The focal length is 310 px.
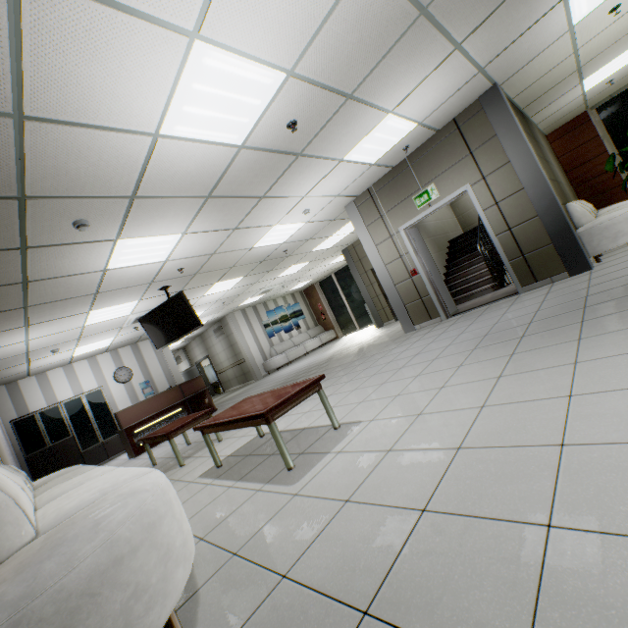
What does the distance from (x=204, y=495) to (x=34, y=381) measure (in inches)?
383

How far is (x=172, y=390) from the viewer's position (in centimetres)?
853

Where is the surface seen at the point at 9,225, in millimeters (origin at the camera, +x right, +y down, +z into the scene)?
(-3163, -922, 3260)

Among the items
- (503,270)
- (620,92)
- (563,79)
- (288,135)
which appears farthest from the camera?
(620,92)

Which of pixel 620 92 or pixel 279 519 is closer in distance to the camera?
pixel 279 519

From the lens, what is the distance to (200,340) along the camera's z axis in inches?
663

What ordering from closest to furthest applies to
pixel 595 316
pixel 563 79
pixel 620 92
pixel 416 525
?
pixel 416 525 < pixel 595 316 < pixel 563 79 < pixel 620 92

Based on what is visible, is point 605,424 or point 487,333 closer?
point 605,424

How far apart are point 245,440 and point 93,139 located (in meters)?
3.74

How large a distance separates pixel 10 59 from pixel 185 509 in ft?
11.5

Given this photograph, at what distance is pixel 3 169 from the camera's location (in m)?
2.63

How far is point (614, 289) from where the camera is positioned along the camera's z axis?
3.33 m

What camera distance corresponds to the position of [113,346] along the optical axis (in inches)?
410

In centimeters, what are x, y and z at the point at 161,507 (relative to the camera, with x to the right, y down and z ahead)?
(-72, 92, 149)

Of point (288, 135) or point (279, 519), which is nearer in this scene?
point (279, 519)

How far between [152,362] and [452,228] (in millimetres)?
11886

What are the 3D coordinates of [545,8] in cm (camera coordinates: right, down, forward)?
(278, -368, 378)

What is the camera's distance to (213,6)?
2176 millimetres

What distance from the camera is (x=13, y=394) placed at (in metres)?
8.99

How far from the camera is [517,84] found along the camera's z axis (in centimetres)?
538

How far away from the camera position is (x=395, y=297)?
7145 mm

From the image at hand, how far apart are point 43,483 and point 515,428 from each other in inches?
228

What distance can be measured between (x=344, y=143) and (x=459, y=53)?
170 centimetres
